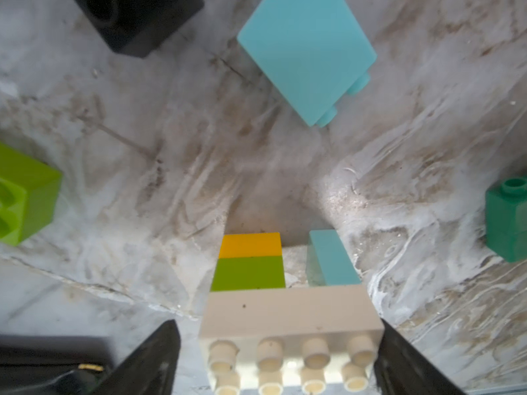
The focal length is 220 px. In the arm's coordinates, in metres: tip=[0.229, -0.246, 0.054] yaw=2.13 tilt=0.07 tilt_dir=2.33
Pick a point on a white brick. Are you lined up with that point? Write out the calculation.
White brick: at (290, 314)
Spot straight below the gripper: (274, 330)
Offset right in the image: about 0.006 m
Offset up in the image: about 0.017 m
Image right, in the arm's axes = (cos(yaw), sin(yaw)) = (cos(2.13), sin(2.13)) = (-0.531, 0.848)
Image up, in the arm's axes = (-sin(yaw), cos(yaw)) = (-0.848, -0.531)
Move = offset right * image right + offset up * image up = 0.006 * (-0.531, 0.848) + 0.017 * (-0.848, -0.531) = (-0.018, -0.004) m
Target = tip + move = (0.229, -0.246) + (-0.018, -0.004) = (0.211, -0.250) m
Distance to move = sqrt((-0.018)^2 + (-0.004)^2) = 0.018 m
Lined up (within 0.02 m)? 0.018 < 0.02, so yes
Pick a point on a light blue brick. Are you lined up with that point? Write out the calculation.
Light blue brick: at (331, 259)
Spot straight below the gripper: (274, 330)
Offset right in the image: about 0.029 m
Offset up in the image: about 0.017 m
Image right, in the arm's axes = (cos(yaw), sin(yaw)) = (cos(2.13), sin(2.13)) = (-0.531, 0.848)
Image up, in the arm's axes = (-sin(yaw), cos(yaw)) = (-0.848, -0.531)
Move = offset right * image right + offset up * image up = 0.029 * (-0.531, 0.848) + 0.017 * (-0.848, -0.531) = (-0.030, 0.016) m
Target = tip + move = (0.229, -0.246) + (-0.030, 0.016) = (0.199, -0.230) m
Distance to move = sqrt((-0.030)^2 + 0.016^2) = 0.034 m
Lined up (within 0.02 m)? 0.034 >= 0.02, so no
